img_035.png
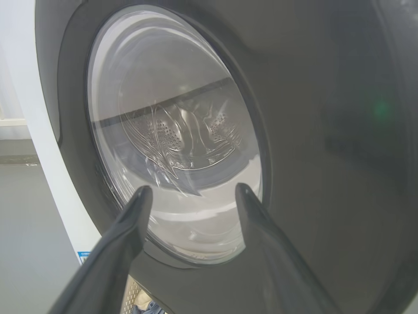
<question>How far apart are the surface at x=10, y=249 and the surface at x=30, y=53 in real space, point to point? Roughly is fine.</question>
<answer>In the real scene, the surface at x=10, y=249 and the surface at x=30, y=53 are separated by 0.67 m, point to point.</answer>
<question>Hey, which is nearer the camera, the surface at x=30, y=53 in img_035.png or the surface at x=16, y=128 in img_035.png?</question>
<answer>Comparing the surface at x=30, y=53 in img_035.png and the surface at x=16, y=128 in img_035.png, the smaller distance from the camera belongs to the surface at x=30, y=53 in img_035.png.</answer>
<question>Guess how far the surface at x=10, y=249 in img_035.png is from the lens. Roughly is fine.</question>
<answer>From the lens, the surface at x=10, y=249 in img_035.png is about 0.64 m away.</answer>
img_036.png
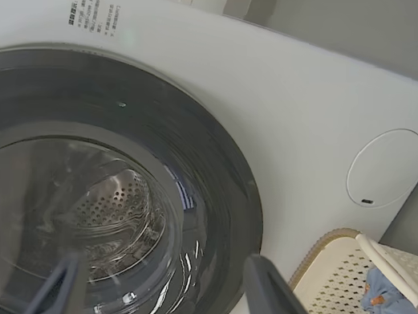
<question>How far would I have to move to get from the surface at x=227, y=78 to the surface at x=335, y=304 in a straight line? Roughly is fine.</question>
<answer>The estimated distance from the surface at x=335, y=304 to the surface at x=227, y=78 is 0.36 m.</answer>
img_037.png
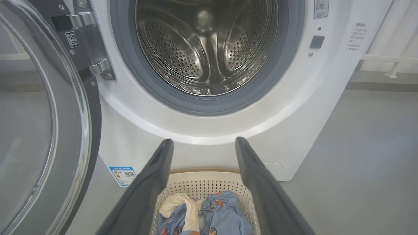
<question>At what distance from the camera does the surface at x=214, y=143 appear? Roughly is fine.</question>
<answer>The depth at the surface at x=214, y=143 is 0.42 m.</answer>
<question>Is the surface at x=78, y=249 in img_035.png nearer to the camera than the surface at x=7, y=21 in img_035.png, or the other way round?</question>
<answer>Looking at the surface at x=7, y=21 in img_035.png and the surface at x=78, y=249 in img_035.png, what sits nearer the lens is the surface at x=7, y=21 in img_035.png.</answer>
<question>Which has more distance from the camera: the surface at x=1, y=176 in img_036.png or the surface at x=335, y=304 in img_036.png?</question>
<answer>From the camera's viewpoint, the farther of the surface at x=335, y=304 in img_036.png and the surface at x=1, y=176 in img_036.png is the surface at x=335, y=304 in img_036.png.</answer>
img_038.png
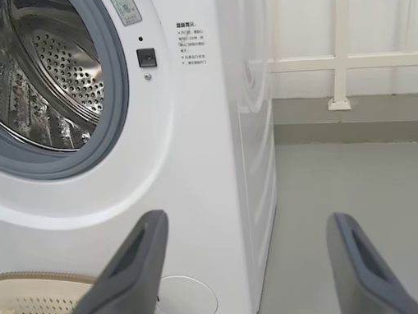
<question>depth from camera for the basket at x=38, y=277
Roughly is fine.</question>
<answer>The camera's distance to the basket at x=38, y=277 comes out to 0.65 m.</answer>
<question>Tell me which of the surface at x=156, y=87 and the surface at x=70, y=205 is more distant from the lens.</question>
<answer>Between the surface at x=70, y=205 and the surface at x=156, y=87, the one that lies farther from the camera is the surface at x=70, y=205.</answer>
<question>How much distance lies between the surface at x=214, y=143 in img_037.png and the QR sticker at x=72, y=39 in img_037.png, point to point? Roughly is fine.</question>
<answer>The real-world distance between the surface at x=214, y=143 in img_037.png and the QR sticker at x=72, y=39 in img_037.png is approximately 0.34 m.</answer>
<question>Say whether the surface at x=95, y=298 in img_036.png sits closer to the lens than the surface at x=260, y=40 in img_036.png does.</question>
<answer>Nope.</answer>
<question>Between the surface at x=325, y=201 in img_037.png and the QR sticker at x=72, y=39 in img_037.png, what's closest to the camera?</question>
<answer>In the depth comparison of the surface at x=325, y=201 in img_037.png and the QR sticker at x=72, y=39 in img_037.png, the closer one is the QR sticker at x=72, y=39 in img_037.png.</answer>
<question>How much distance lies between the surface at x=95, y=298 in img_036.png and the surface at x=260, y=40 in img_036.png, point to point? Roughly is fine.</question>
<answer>The surface at x=260, y=40 in img_036.png lies at a distance from the surface at x=95, y=298 in img_036.png of about 0.40 m.</answer>
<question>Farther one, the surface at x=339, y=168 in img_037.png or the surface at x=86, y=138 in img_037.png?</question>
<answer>Out of the surface at x=339, y=168 in img_037.png and the surface at x=86, y=138 in img_037.png, the one further from the camera is the surface at x=339, y=168 in img_037.png.</answer>
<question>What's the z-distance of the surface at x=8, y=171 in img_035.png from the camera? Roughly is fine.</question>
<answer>The surface at x=8, y=171 in img_035.png sits 1.03 m from the camera.</answer>
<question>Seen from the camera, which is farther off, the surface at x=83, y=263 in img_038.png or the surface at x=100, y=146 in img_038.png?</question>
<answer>Ranking the surface at x=83, y=263 in img_038.png and the surface at x=100, y=146 in img_038.png by depth, the farther comes out as the surface at x=83, y=263 in img_038.png.</answer>
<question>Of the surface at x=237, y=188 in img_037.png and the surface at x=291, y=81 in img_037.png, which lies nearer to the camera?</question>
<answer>Between the surface at x=237, y=188 in img_037.png and the surface at x=291, y=81 in img_037.png, the one closer to the camera is the surface at x=291, y=81 in img_037.png.</answer>
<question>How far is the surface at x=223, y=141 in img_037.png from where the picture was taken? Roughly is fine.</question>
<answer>The camera's distance to the surface at x=223, y=141 in img_037.png comes out to 0.42 m.</answer>
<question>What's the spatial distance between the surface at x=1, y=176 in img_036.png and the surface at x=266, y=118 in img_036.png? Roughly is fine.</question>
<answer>The actual distance between the surface at x=1, y=176 in img_036.png and the surface at x=266, y=118 in img_036.png is close to 0.31 m.</answer>
